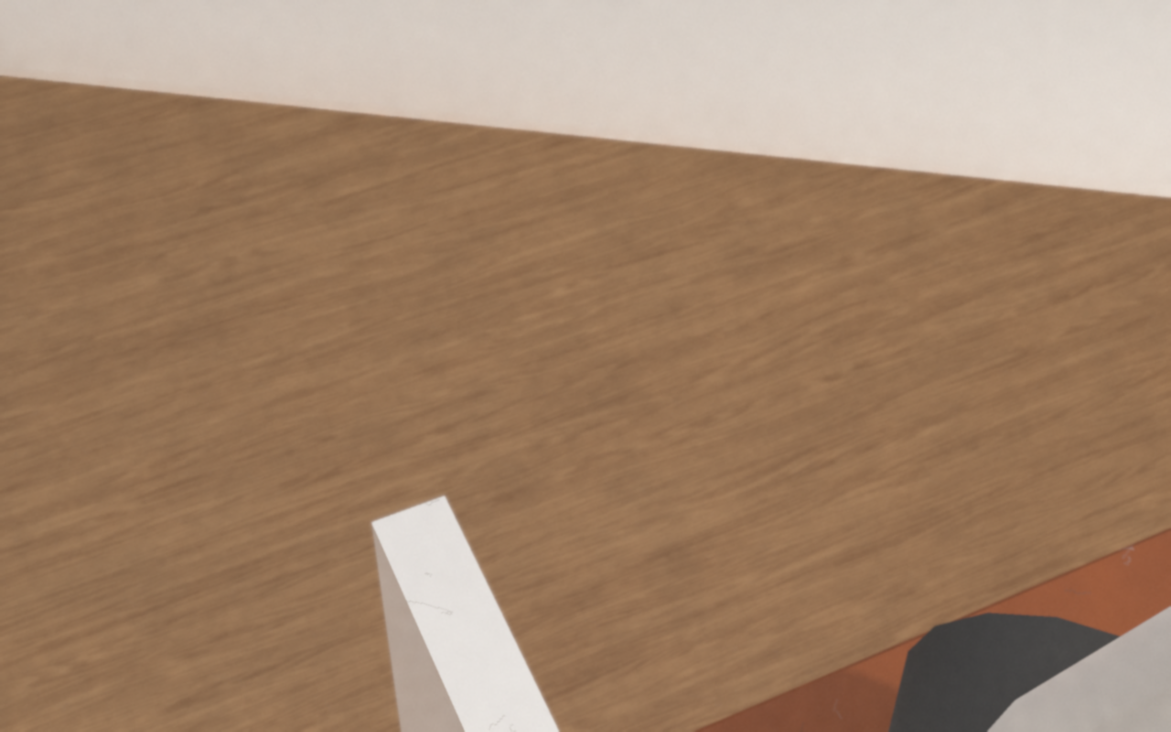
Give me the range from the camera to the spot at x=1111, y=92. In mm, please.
About 218 mm
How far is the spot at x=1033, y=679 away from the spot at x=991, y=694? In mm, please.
About 12 mm
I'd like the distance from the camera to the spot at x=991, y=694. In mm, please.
About 438 mm
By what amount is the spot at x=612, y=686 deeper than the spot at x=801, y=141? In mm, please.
About 1133 mm
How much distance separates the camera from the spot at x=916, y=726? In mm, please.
About 449 mm
